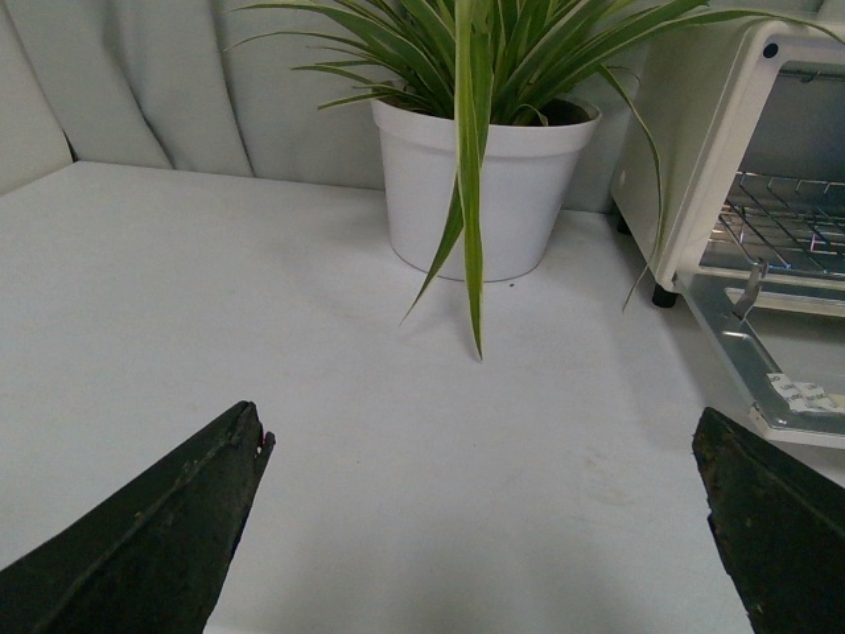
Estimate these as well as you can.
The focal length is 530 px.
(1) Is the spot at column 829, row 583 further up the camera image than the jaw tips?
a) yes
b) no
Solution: b)
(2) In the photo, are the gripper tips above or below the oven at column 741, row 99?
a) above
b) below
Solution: b)
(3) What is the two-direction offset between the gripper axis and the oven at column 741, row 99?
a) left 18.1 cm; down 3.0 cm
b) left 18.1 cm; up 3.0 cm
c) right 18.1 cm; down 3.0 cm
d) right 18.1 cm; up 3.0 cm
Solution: d)
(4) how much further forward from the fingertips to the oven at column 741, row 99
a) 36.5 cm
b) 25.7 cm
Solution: b)
